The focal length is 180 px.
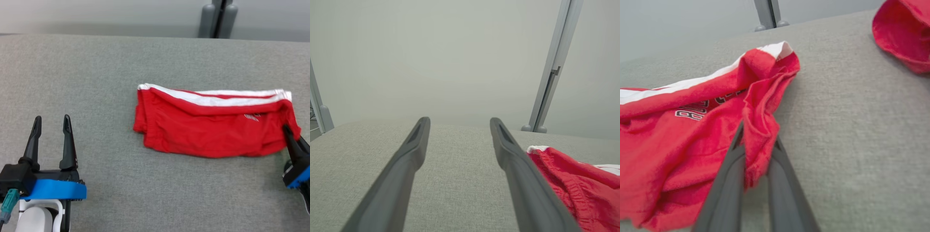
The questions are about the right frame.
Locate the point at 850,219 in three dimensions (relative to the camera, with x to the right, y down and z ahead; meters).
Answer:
(0.040, 0.055, 0.097)

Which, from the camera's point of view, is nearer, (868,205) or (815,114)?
(868,205)

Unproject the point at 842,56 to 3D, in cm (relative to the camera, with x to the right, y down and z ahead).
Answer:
(6.7, -6.0, 18.3)

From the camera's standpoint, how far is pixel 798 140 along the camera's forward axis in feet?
0.43

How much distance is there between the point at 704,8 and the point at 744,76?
0.52 m

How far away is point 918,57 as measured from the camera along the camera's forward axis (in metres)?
0.15

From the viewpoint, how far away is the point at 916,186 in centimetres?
10.1

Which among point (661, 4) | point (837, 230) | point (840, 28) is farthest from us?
point (661, 4)

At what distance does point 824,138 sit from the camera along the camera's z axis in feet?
0.42

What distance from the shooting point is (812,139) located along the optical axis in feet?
0.42

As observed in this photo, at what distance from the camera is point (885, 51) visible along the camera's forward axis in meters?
0.17

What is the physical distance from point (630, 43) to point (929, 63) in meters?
0.88

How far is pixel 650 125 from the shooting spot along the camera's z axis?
147 millimetres

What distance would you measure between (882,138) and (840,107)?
36 mm

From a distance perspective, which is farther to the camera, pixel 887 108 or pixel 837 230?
pixel 887 108

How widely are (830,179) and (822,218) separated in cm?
2.2

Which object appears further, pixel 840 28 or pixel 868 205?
pixel 840 28

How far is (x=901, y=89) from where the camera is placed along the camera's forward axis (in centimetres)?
14.3

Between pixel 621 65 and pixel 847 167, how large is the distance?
16.93 inches

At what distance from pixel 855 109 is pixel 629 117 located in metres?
0.19

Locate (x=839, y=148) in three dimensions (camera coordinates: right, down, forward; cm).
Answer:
(4.2, 2.1, 12.2)

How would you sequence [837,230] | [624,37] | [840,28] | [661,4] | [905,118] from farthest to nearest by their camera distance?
[624,37]
[661,4]
[840,28]
[905,118]
[837,230]

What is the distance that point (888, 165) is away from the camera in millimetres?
111
